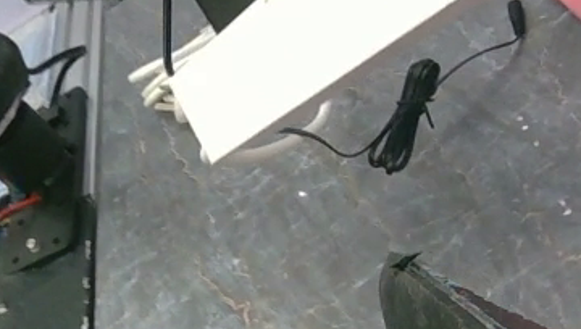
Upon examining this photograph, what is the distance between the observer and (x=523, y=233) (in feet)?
1.181

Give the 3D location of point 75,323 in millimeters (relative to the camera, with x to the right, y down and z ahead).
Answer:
(-148, 109, 458)

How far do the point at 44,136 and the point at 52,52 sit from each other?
0.694 ft

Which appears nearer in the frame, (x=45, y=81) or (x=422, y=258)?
(x=422, y=258)

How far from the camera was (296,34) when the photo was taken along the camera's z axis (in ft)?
0.613

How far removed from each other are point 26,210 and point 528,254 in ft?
1.265

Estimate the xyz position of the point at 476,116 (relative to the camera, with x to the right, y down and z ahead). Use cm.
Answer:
(10.4, -2.7, 42.0)

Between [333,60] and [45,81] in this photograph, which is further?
[45,81]

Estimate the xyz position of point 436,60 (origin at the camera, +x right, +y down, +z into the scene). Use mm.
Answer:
(90, -66, 464)

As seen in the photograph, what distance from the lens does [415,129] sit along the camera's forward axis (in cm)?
42.6

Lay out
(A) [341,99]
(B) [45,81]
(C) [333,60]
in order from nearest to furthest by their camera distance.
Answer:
(C) [333,60]
(A) [341,99]
(B) [45,81]

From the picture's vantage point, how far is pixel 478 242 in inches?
14.50

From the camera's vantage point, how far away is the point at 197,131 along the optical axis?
21.7cm

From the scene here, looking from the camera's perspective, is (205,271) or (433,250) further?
(205,271)

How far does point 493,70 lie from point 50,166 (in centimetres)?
33.7

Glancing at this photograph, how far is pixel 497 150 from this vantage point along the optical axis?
399 mm

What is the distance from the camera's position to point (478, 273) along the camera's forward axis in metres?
0.356

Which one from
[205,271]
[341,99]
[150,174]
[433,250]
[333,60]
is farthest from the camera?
[150,174]

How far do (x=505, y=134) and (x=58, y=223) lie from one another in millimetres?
324

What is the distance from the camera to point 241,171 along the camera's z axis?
480mm

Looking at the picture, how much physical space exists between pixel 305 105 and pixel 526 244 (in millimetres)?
203

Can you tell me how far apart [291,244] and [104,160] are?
217mm

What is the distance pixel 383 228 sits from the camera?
398 mm
